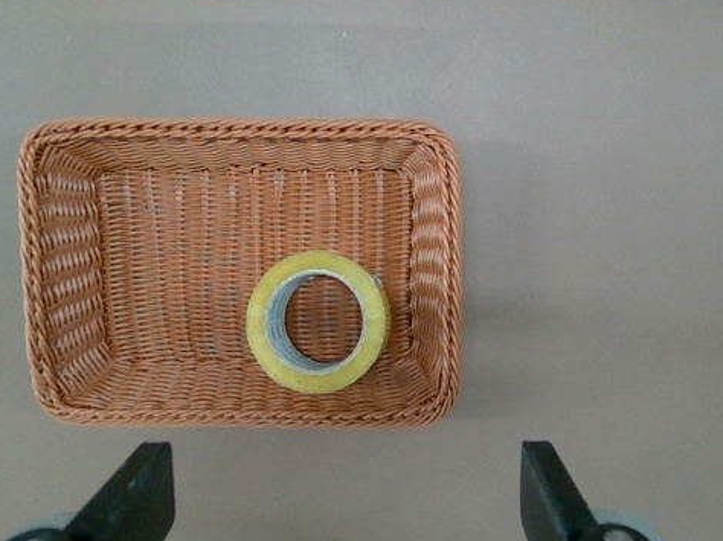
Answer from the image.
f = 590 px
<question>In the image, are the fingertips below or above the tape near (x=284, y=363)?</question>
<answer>below</answer>
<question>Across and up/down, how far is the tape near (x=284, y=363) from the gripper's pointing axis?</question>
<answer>2.7 in to the left / 2.6 in down</answer>
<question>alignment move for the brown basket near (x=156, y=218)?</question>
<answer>7.5 in to the left / 1.7 in up</answer>
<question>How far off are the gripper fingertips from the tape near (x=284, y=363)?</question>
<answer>12.0 in</answer>
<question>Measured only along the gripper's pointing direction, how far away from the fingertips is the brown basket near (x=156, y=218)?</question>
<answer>13.9 in</answer>
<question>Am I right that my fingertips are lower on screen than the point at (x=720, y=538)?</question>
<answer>no</answer>
